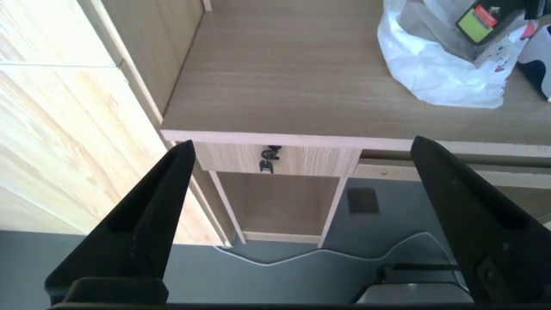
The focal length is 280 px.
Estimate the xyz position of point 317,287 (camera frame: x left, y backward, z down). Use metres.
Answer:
(-0.139, -0.957, 0.420)

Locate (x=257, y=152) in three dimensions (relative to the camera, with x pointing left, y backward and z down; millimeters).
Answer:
(30, -471, -16)

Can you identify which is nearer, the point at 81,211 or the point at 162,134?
the point at 162,134

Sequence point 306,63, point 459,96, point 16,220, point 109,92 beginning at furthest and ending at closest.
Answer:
point 16,220
point 306,63
point 459,96
point 109,92

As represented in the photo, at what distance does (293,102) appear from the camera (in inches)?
17.62

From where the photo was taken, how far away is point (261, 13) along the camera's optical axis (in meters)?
0.583

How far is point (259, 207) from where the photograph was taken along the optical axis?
3.209 ft

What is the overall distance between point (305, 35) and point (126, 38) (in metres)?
0.327

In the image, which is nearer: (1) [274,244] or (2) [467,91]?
(2) [467,91]

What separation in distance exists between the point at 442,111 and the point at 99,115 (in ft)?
1.691

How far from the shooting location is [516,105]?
44.0 centimetres

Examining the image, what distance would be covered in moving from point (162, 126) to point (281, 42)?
10.60 inches

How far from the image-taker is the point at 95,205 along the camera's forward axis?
0.723 meters

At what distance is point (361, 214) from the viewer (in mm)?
1083

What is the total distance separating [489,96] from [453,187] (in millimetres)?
428

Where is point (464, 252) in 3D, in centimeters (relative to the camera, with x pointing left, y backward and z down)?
(-6.2, -9.3, 3.0)

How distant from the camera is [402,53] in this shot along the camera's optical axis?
43.2 cm

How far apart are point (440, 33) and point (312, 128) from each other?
33.6 centimetres

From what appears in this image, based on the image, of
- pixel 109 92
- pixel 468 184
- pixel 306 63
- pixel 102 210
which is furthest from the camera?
pixel 102 210

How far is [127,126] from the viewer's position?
42.8 cm

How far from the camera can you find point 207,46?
525 millimetres

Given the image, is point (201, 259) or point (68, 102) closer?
point (68, 102)

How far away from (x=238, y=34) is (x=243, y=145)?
0.768 feet
